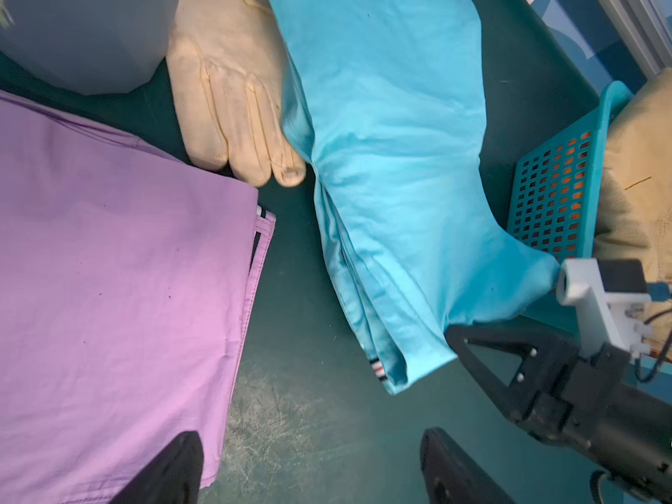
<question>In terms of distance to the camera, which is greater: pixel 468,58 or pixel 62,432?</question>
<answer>pixel 468,58</answer>
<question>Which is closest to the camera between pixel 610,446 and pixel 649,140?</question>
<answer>pixel 610,446</answer>
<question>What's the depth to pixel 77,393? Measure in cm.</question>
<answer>16.3 centimetres</answer>
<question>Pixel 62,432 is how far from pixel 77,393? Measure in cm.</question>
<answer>2.3 centimetres</answer>
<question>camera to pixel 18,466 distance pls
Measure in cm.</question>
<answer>14.8 centimetres</answer>
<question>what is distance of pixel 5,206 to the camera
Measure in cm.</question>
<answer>14.9 centimetres</answer>
